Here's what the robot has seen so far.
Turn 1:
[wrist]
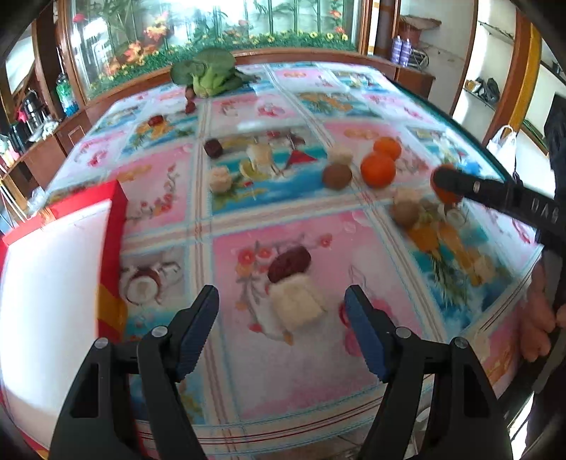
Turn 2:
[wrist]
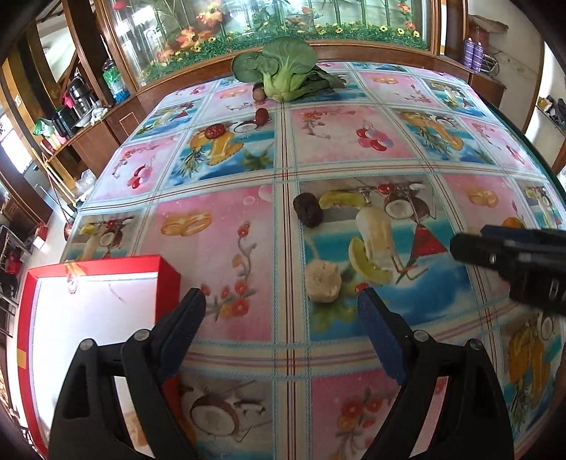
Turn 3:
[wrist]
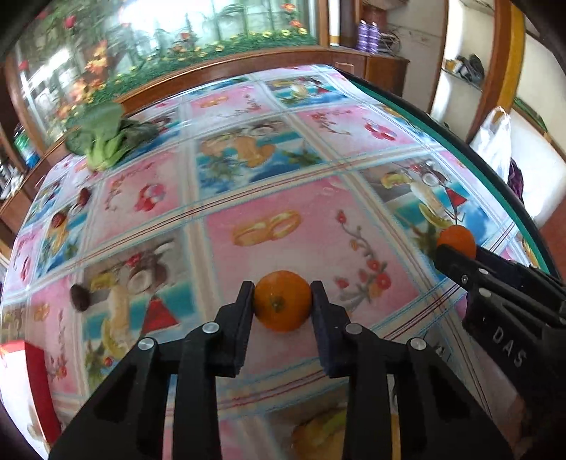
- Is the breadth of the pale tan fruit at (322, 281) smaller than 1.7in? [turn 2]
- yep
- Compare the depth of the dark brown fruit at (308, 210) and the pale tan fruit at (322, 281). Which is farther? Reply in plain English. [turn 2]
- Looks like the dark brown fruit.
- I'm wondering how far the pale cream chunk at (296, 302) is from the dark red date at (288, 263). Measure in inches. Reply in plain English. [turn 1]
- That's roughly 1.0in.
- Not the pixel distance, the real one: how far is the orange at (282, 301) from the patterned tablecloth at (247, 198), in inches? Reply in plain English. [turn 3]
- I'd say 4.3in.
